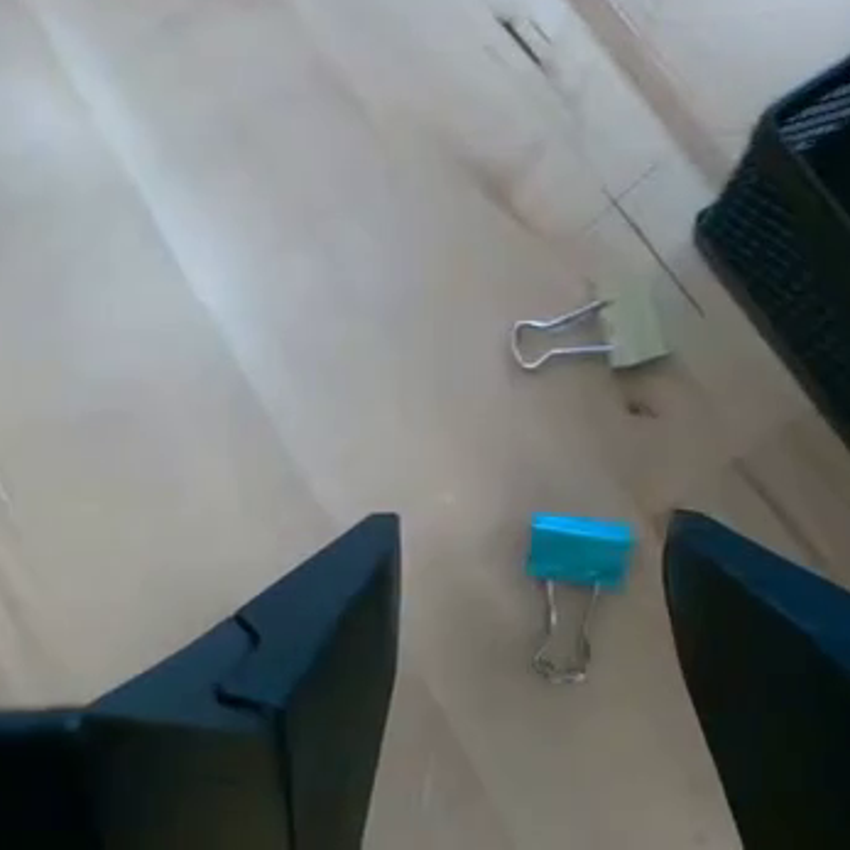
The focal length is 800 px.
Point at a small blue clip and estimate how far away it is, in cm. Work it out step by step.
Location: (581, 547)
Endpoints: (566, 681), (582, 520)
Size in pixels = √((582 − 566)² + (681 − 520)²) = 162 px
Physical size ≈ 2.5 cm
Distance = focal length × physical size / size in pixels = 800 × 2.5 / 162 = 12.3 cm
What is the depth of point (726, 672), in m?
0.088
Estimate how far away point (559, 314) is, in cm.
13.7
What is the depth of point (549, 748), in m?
0.123
